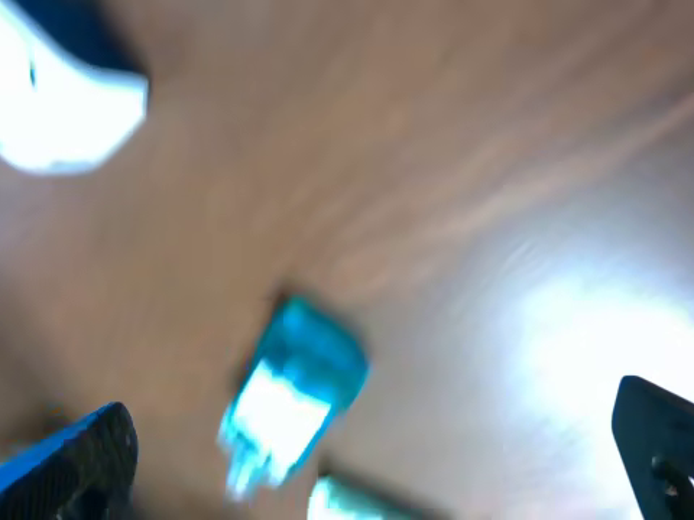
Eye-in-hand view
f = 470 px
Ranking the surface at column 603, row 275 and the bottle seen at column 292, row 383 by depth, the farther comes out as the bottle seen at column 292, row 383.
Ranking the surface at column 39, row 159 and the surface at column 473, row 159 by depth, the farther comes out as the surface at column 39, row 159.
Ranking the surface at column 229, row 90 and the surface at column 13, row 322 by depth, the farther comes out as the surface at column 13, row 322.
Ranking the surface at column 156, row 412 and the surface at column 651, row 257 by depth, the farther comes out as the surface at column 156, row 412.
